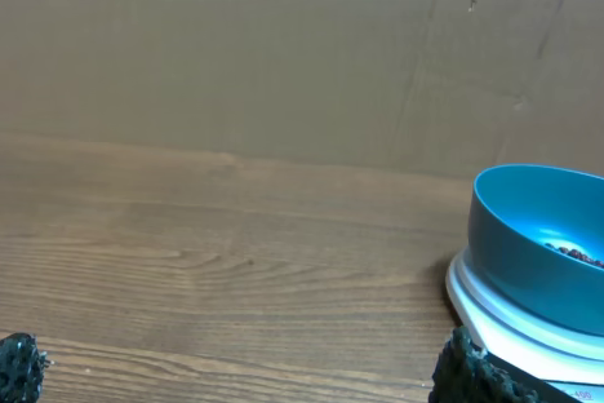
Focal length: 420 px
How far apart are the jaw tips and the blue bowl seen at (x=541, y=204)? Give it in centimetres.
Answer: Approximately 40.5 centimetres.
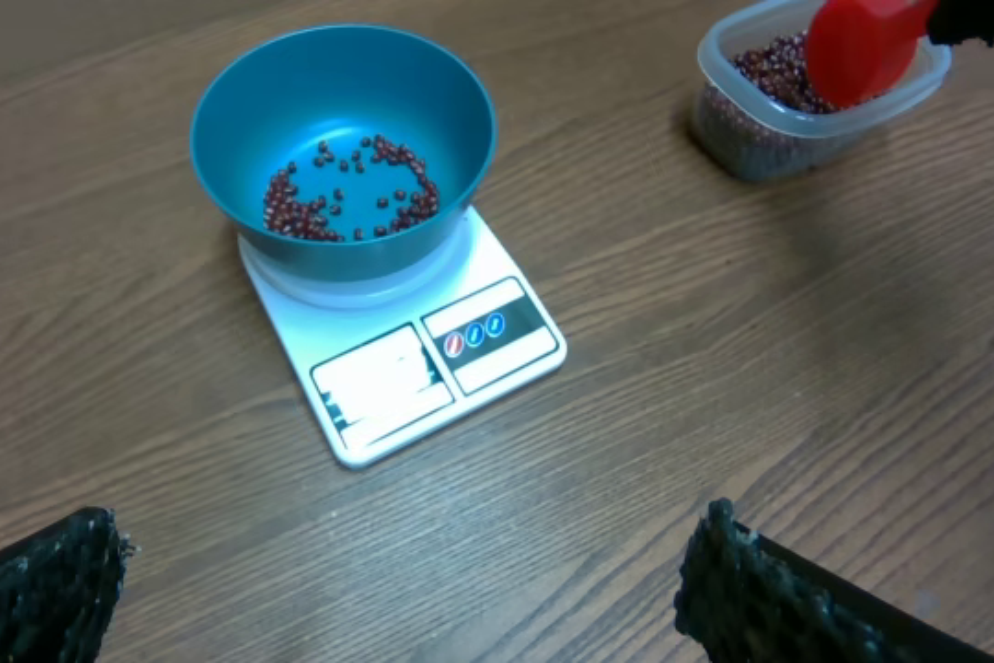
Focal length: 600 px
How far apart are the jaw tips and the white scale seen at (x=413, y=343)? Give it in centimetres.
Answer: Approximately 26.3 centimetres.
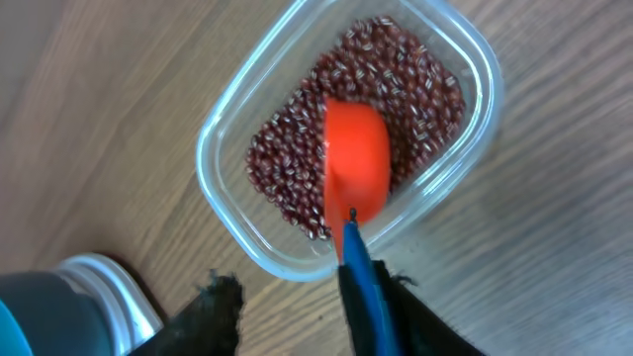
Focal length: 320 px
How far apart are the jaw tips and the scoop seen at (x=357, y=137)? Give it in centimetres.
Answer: Approximately 9.8 centimetres.
